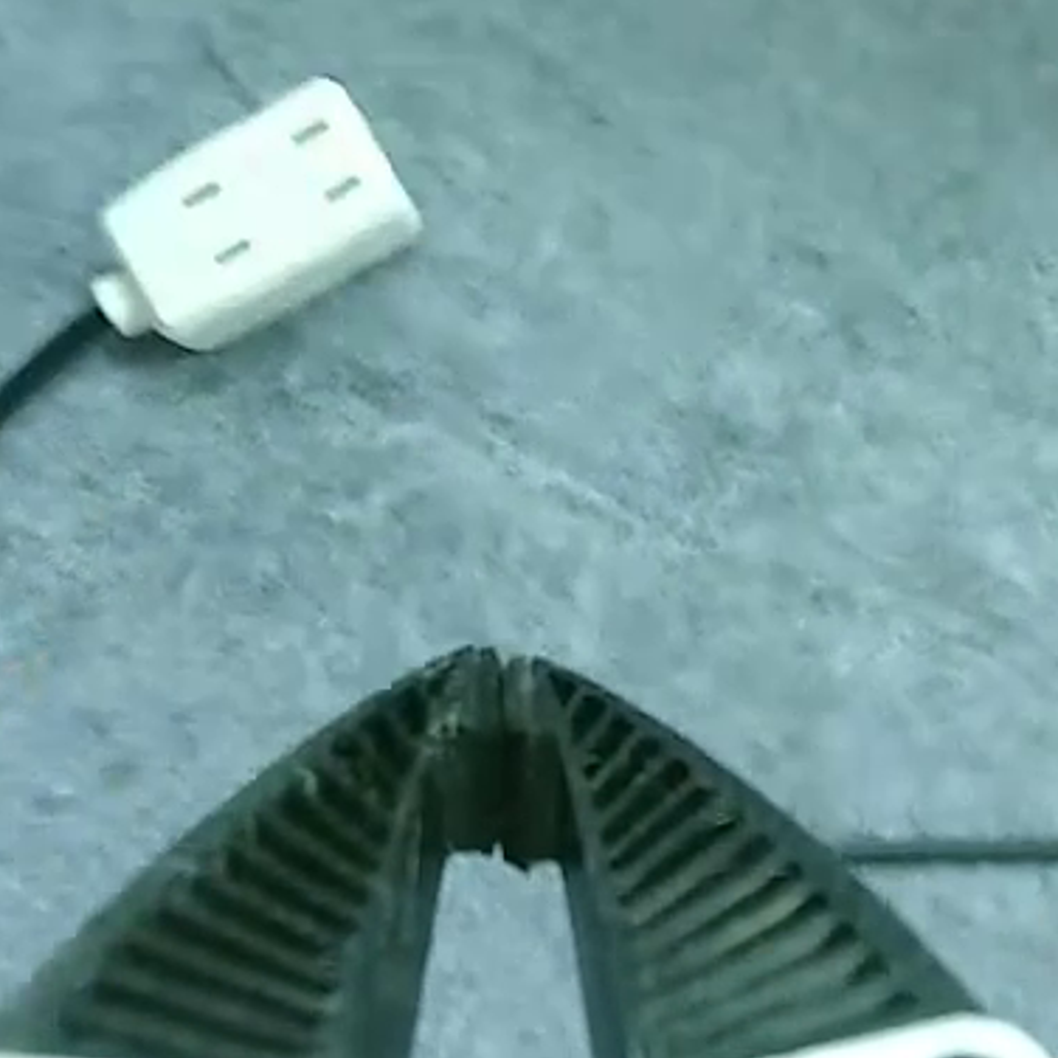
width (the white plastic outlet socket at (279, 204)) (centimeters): 3.3
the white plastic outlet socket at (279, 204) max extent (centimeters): 5.7
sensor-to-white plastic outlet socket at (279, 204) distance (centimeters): 21.9
